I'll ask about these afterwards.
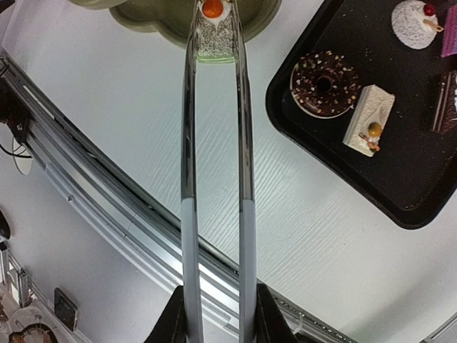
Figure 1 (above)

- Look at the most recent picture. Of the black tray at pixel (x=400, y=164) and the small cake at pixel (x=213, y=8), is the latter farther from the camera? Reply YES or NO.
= NO
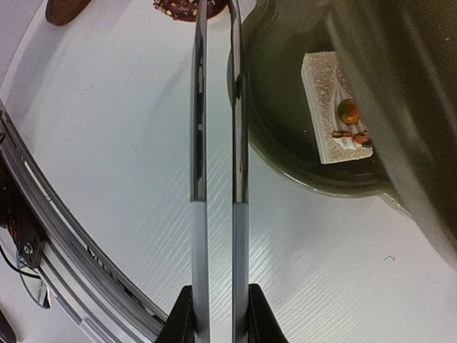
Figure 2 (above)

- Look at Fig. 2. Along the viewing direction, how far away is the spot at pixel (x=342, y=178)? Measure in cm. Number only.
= 14.8
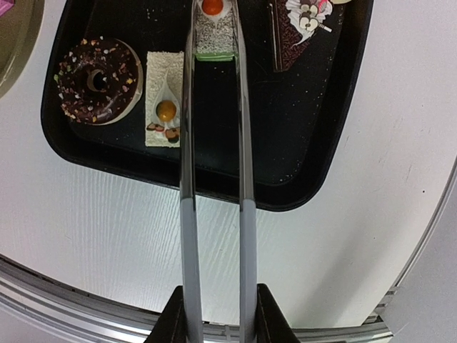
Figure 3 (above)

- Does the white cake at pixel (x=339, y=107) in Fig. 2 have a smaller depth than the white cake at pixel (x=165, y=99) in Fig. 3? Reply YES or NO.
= YES
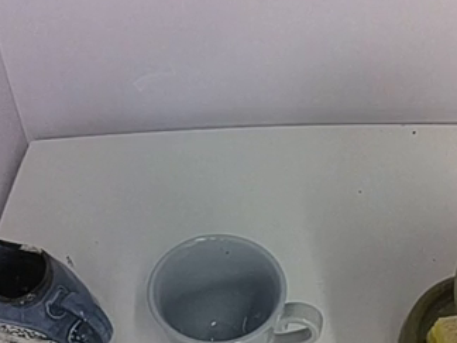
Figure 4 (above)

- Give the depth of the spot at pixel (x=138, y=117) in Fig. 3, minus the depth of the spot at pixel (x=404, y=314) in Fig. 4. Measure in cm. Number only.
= -18.9
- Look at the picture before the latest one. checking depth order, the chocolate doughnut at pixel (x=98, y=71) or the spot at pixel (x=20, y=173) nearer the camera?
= chocolate doughnut at pixel (x=98, y=71)
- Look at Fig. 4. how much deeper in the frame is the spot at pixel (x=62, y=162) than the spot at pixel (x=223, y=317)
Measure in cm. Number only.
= 19.5
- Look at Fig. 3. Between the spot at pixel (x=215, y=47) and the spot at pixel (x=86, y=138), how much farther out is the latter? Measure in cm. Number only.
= 6.0
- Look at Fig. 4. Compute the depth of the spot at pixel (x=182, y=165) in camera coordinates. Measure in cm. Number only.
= 53.0
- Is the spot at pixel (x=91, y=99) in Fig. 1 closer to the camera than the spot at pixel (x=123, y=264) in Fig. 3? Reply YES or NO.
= NO
